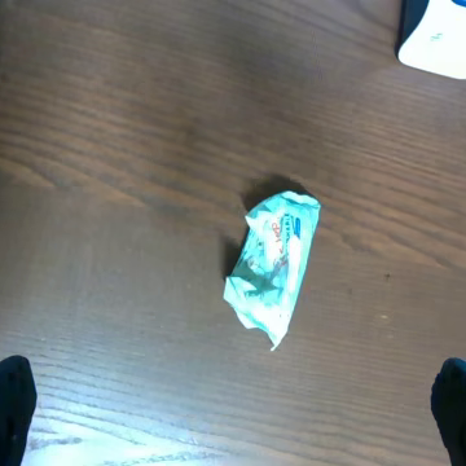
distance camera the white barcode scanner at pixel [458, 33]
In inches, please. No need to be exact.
14 in from the camera.
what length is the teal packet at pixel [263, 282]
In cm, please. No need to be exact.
Probably 11 cm.
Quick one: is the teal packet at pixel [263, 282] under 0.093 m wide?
yes
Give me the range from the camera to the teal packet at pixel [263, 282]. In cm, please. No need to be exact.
Maybe 32 cm.
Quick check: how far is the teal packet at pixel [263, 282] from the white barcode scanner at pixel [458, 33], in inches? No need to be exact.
Best guess: 11 in.
